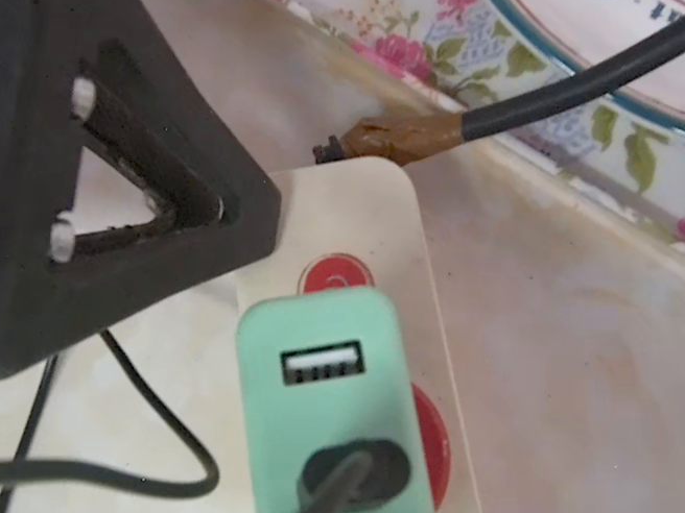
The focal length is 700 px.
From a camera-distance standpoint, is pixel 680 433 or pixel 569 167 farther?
pixel 569 167

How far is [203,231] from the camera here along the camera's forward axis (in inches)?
5.75

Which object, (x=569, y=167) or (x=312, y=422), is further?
(x=569, y=167)

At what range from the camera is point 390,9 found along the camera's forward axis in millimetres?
223

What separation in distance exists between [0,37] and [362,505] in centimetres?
7.2

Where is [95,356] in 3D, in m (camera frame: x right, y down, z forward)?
(-0.068, 0.026, 0.188)

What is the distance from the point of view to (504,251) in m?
0.200

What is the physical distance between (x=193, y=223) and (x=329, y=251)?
0.106ft

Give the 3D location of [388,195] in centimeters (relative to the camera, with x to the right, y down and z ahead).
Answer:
(1.1, -1.3, 17.4)

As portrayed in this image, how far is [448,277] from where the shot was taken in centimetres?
19.7

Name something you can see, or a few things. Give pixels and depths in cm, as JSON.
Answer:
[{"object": "power strip", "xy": [380, 210], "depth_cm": 17.2}, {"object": "green charger", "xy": [330, 438], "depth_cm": 10.5}]

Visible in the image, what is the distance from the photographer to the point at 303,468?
0.102m

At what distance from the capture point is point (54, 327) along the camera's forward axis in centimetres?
11.0

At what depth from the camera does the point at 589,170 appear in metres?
0.206

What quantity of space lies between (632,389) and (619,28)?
0.098m

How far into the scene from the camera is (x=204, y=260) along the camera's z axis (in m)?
0.144

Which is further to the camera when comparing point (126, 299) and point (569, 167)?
point (569, 167)

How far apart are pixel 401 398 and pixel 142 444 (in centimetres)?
9.9
